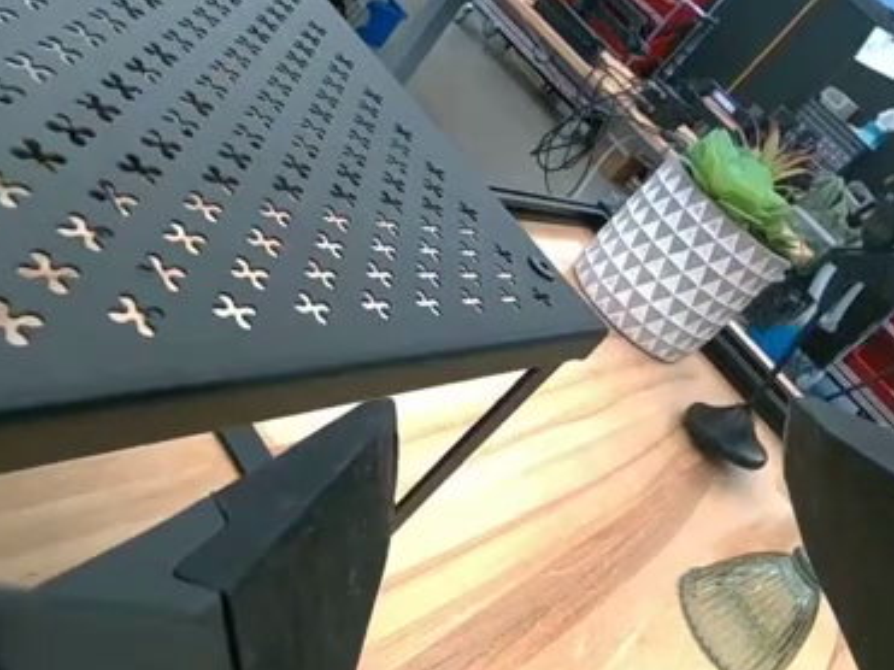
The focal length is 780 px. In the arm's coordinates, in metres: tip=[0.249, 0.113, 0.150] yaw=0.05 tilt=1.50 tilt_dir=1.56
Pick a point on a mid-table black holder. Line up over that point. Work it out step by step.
Mid-table black holder: pixel (126, 227)
Where the gripper would land: (482, 547)
Gap right in the picture ≈ -0.069 m
Gap up in the picture ≈ 0.016 m
Picture right, in the arm's axes = (cos(yaw), sin(yaw)) = (cos(0.05), sin(0.05)) = (0.999, 0.050)
Picture up, in the arm's axes = (-sin(yaw), cos(yaw)) = (-0.050, 0.999)
Move = gap right × picture right + gap up × picture up = -0.069 × (0.999, 0.050) + 0.016 × (-0.050, 0.999) = (-0.070, 0.013) m
New position = tip + move = (0.249, 0.113) + (-0.070, 0.013) = (0.179, 0.126) m
Distance to move = √((-0.070)² + 0.013²) = 0.071 m
Already lined up (within 0.02 m)? 0.071 ≥ 0.02, so no
